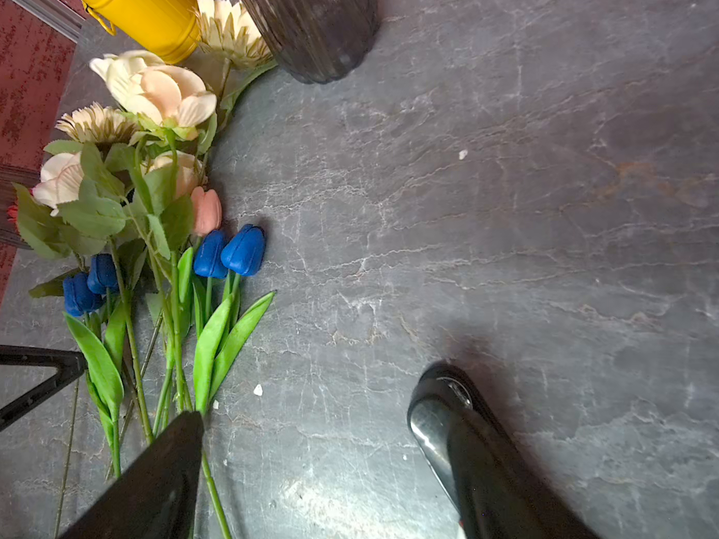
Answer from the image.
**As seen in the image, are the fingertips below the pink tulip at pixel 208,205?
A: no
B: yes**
B: yes

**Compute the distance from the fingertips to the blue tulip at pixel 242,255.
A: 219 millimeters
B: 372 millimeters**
A: 219 millimeters

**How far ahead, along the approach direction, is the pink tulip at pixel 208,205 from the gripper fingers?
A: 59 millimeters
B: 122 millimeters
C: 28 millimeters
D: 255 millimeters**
D: 255 millimeters

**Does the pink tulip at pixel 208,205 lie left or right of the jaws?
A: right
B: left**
B: left

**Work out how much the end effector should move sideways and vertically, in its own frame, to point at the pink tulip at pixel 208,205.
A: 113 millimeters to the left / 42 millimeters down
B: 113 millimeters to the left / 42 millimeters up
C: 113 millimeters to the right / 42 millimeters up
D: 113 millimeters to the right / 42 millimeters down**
A: 113 millimeters to the left / 42 millimeters down

